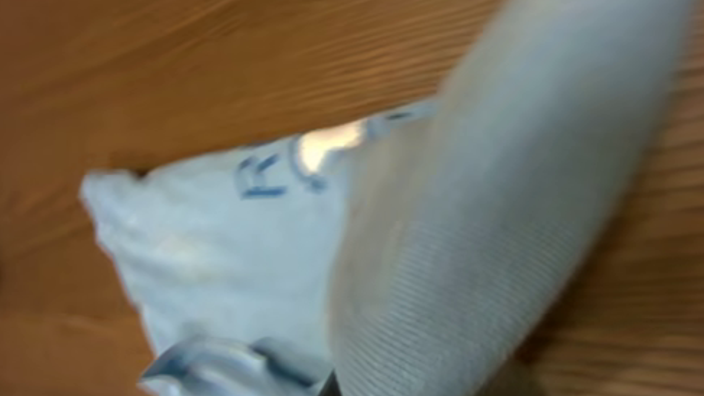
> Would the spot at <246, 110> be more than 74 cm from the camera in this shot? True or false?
False.
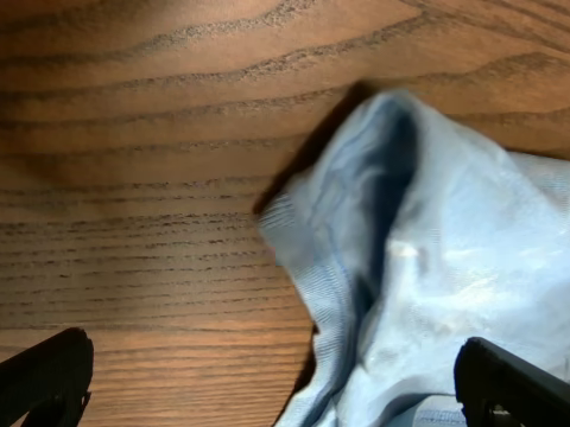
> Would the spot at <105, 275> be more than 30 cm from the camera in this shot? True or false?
False.
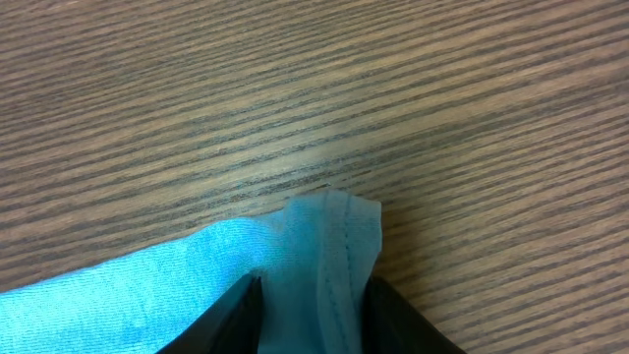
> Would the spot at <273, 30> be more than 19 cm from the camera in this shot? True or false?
False.
